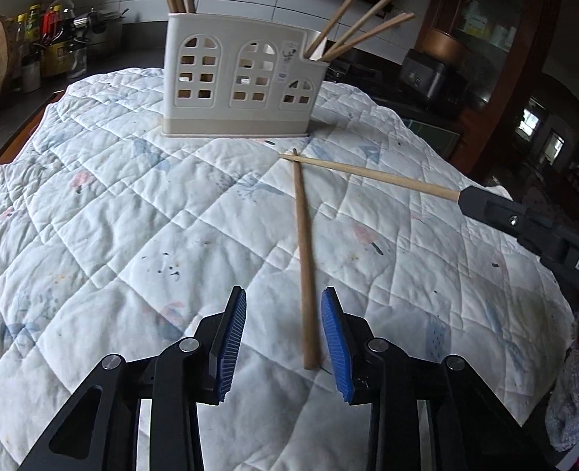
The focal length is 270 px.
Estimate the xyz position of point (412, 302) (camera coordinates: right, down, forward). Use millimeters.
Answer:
(97, 53, 189)

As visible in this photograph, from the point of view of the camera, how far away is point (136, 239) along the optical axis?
0.168 meters

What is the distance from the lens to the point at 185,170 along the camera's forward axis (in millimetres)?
231

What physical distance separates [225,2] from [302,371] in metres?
1.207

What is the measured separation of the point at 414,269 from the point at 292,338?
131mm

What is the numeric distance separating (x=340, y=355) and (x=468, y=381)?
0.044 meters

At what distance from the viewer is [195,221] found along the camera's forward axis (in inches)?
7.60

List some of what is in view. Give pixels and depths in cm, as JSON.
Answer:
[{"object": "white quilt", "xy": [109, 229], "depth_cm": 16.6}, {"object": "cream utensil holder", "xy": [238, 78], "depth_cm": 24.6}]

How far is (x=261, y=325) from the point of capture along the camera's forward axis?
151mm

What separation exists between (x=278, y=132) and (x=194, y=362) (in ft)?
0.983

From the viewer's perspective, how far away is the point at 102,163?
0.696ft

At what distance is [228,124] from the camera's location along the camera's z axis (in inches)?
11.13

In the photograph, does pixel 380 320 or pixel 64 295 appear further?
pixel 380 320

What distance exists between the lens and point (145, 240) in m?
0.169

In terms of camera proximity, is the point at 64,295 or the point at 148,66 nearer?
the point at 64,295

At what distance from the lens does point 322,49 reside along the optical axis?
28.1 centimetres

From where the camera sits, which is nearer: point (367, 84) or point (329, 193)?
point (329, 193)

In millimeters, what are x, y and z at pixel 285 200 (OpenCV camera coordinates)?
(-4, -30, 233)
